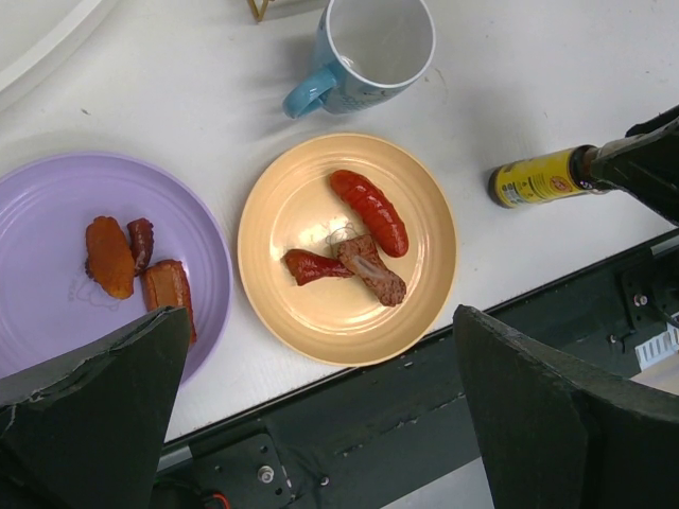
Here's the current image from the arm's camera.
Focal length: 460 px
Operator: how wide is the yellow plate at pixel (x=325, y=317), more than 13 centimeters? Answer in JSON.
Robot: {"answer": true}
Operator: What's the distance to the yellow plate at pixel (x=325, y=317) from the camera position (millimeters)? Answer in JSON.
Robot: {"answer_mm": 403}
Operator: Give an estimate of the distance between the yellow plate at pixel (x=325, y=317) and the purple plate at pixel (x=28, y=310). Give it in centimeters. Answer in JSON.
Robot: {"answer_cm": 23.1}
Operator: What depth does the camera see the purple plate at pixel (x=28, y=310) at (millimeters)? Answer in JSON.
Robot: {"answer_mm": 342}
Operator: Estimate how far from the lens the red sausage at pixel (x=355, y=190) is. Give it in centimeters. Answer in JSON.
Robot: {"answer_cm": 39.3}
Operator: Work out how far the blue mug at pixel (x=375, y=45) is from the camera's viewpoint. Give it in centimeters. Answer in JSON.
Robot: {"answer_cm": 38.0}
